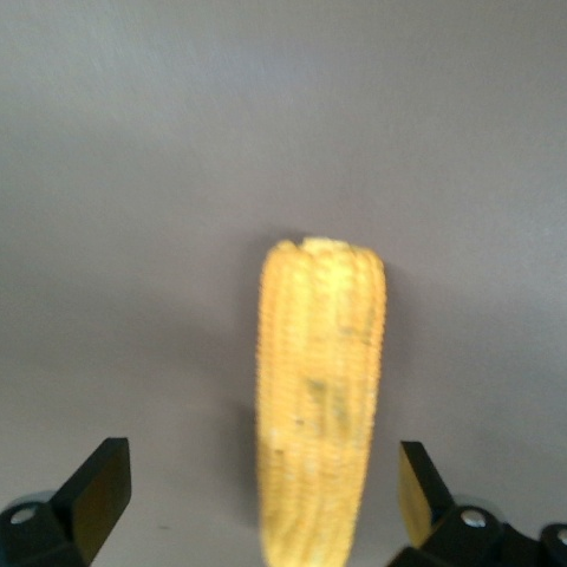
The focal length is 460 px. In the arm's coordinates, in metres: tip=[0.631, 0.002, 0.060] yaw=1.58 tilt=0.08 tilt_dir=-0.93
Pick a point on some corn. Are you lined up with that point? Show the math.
Corn: pixel (319, 390)
Going straight down, the gripper lands at: (273, 429)
Gap right in the picture ~ 0.019 m
Gap up in the picture ~ 0.018 m
Picture right, in the arm's axes = (cos(yaw), sin(yaw)) = (cos(1.58), sin(1.58)) = (-0.009, 1.000)
Picture up, in the arm's axes = (-sin(yaw), cos(yaw)) = (-1.000, -0.009)
Move = gap right * picture right + gap up * picture up = 0.019 * (-0.009, 1.000) + 0.018 * (-1.000, -0.009) = (-0.018, 0.019) m
Target = tip + move = (0.631, 0.002) + (-0.018, 0.019) = (0.613, 0.021) m
Length of the move = sqrt((-0.018)**2 + 0.019**2) = 0.026 m
Lined up (within 0.02 m)? 0.026 >= 0.02, so no
